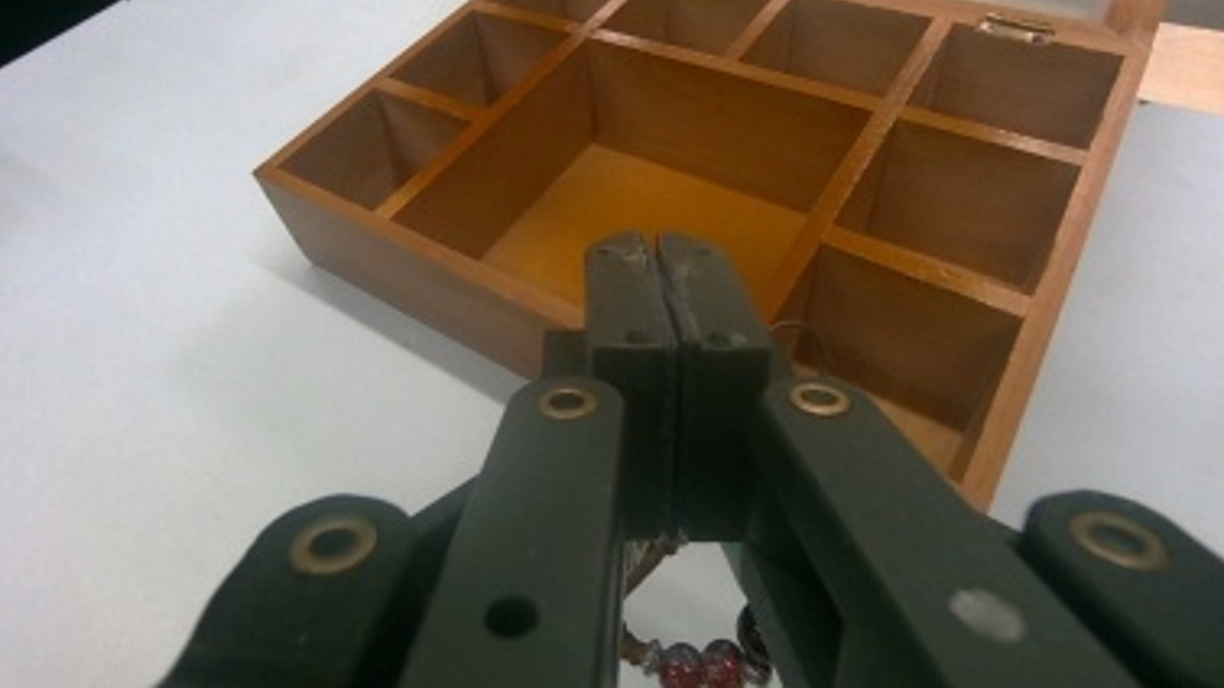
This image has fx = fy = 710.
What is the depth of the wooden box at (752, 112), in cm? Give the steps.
Real size ≈ 25.4 cm
Edge pixels: (442, 23), (1091, 210)
Apparent size = √((1091 - 442)² + (210 - 23)²) = 675 px
Distance from the camera = focal length × real size / apparent size = 710 × 25.4 / 675 = 26.7 cm
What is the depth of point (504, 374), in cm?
25.2
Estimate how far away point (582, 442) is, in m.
0.068
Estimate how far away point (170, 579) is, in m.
0.219
